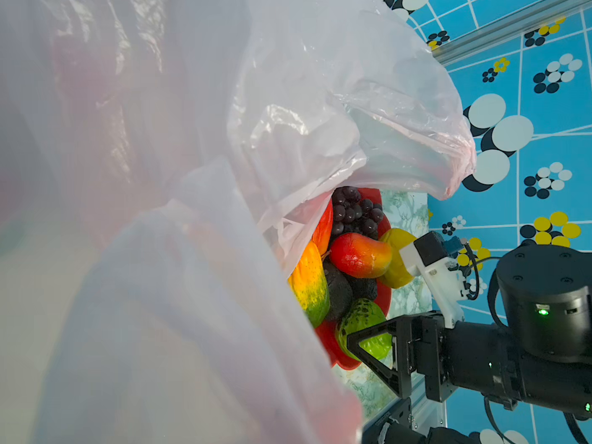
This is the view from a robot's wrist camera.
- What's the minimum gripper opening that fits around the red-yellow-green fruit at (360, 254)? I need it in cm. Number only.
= 4.8
